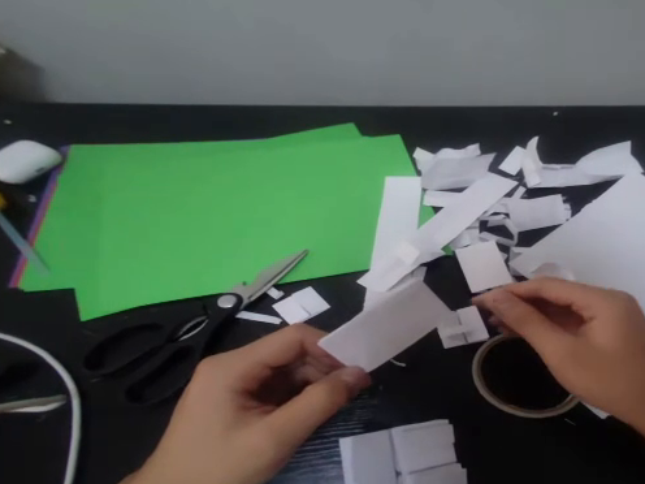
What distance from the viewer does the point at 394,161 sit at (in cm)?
46.2

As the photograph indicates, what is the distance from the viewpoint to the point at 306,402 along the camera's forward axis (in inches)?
7.70

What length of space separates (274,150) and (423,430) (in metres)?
0.401

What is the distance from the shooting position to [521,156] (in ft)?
1.357

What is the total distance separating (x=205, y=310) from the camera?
0.362 meters

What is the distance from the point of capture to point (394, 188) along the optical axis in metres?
0.419

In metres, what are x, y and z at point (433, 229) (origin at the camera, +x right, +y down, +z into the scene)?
(0.102, -0.017, 0.379)

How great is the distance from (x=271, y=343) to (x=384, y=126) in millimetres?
649

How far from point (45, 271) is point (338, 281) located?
24.1cm

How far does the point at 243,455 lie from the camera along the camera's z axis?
0.622 feet

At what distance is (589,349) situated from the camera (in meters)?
0.185

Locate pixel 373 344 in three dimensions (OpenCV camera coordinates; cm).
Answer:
(2.8, 7.5, 22.5)

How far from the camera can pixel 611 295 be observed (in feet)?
0.643

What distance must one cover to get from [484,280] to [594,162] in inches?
8.92

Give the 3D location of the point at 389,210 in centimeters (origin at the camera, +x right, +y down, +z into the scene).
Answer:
(6.5, -4.0, 40.7)

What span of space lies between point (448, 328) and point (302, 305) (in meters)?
0.122

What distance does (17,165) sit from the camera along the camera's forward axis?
49.0cm
